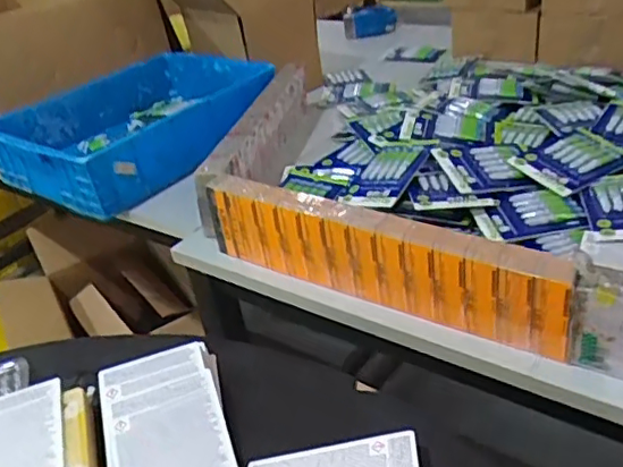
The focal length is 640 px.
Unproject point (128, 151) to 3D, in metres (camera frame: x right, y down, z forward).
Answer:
(-0.313, -0.141, 1.097)

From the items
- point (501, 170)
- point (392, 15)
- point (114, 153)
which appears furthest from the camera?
point (392, 15)

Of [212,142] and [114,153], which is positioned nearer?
[114,153]

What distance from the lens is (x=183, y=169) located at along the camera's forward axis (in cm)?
121.1

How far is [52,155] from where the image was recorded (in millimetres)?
1080

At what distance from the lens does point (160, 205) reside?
1135 mm

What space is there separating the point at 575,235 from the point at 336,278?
0.326m

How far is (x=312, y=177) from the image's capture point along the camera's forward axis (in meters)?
1.091

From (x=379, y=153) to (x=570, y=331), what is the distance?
0.502 metres

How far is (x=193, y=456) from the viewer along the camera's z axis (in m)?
0.634

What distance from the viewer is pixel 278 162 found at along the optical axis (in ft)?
3.686

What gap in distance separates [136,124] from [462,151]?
76.0 cm

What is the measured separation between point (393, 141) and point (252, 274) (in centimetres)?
36.5

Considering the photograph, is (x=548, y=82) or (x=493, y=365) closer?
(x=493, y=365)

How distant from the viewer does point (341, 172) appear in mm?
1071

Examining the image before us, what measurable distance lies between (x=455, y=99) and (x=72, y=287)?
110.0 centimetres

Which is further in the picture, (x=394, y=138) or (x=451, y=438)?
(x=451, y=438)

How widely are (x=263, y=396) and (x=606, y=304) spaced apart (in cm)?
37.6

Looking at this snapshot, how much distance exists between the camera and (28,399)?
0.695 m

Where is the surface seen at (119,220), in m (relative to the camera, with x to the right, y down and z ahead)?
(-0.342, -0.023, 1.144)

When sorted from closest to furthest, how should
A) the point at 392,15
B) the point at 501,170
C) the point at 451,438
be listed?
the point at 501,170 < the point at 451,438 < the point at 392,15

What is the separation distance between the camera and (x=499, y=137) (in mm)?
1123

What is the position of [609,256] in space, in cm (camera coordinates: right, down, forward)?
(37.9, 3.0, 80.1)
